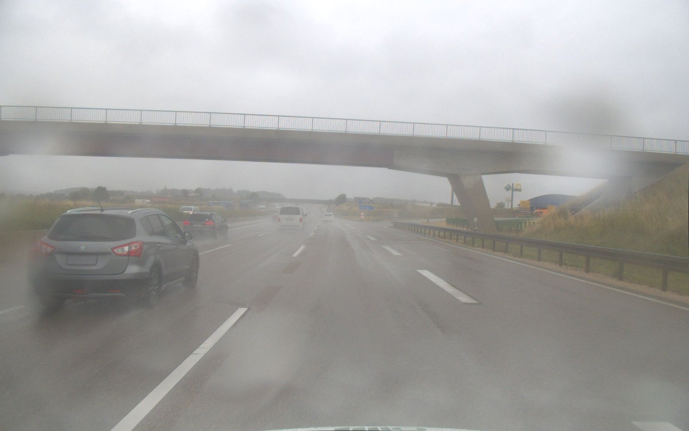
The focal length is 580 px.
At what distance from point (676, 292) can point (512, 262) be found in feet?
22.5

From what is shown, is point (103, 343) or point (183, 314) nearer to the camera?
point (103, 343)

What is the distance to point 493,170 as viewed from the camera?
44115 millimetres

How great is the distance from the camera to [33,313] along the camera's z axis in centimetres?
672

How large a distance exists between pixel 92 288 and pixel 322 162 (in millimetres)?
40013

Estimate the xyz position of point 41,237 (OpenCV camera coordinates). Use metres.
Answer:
(-3.63, 0.28, 6.81)

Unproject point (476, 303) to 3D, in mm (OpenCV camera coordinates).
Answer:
(2262, 1556, 10372)

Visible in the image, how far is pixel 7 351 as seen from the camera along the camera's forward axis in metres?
6.59

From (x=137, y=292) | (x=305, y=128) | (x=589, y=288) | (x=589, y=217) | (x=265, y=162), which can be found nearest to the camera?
(x=137, y=292)

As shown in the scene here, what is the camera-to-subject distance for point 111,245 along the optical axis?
725 cm

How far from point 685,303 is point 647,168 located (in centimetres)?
3817

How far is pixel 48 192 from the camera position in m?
6.81

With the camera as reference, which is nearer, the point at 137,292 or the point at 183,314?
the point at 137,292

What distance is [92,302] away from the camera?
688 cm

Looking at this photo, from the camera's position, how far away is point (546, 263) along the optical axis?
1933cm

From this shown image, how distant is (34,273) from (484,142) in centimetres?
3885

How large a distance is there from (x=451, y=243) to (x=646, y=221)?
1055 cm

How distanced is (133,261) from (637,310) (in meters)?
8.11

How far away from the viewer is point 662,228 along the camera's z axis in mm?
21139

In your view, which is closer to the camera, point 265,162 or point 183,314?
point 183,314

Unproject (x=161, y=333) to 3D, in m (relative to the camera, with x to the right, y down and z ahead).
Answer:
(-2.39, 1.46, 7.33)

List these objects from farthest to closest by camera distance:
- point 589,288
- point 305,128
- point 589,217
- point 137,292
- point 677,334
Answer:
point 305,128 → point 589,217 → point 589,288 → point 677,334 → point 137,292

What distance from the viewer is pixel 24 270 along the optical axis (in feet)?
22.4
